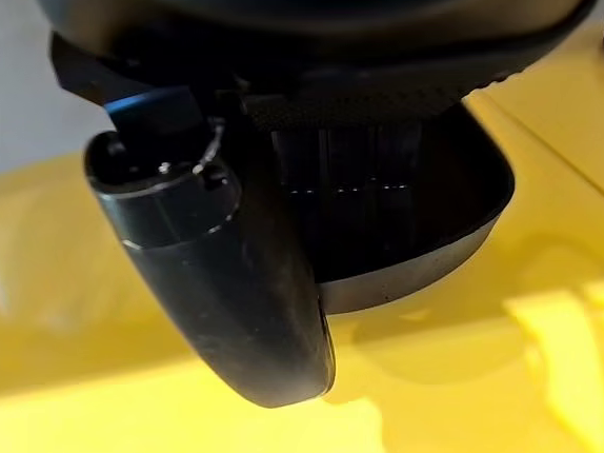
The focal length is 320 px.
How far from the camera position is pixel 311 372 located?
8.3 cm

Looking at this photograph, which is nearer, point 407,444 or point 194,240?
point 194,240

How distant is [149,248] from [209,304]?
0.02 metres

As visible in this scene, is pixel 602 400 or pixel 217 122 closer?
pixel 217 122

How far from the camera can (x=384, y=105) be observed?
0.06 m

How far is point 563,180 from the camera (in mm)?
211

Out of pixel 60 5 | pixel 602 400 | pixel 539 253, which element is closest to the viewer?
pixel 60 5

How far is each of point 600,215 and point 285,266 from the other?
0.22 m

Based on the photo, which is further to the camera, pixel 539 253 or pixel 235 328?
pixel 539 253

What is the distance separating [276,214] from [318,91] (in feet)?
0.08

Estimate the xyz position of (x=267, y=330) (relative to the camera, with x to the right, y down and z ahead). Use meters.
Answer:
(-0.008, 0.023, 0.069)

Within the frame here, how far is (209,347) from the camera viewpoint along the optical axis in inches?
2.77

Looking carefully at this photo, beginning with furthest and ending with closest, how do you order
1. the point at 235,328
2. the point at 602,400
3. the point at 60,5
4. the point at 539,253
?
the point at 539,253 > the point at 602,400 > the point at 235,328 > the point at 60,5

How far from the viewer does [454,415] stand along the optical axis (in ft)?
0.43

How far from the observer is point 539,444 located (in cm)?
11.9

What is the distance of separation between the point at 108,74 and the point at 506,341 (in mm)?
178

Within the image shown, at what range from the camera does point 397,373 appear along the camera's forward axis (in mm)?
149

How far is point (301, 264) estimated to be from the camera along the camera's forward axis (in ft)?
0.24

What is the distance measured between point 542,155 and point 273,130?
25.1cm

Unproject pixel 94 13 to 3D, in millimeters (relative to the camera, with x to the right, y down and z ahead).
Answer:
(-28, -29, 45)

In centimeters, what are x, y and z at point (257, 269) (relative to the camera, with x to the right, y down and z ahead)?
(-0.9, 0.8, 6.1)

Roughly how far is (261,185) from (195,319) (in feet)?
0.10

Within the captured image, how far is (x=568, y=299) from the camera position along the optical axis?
153mm
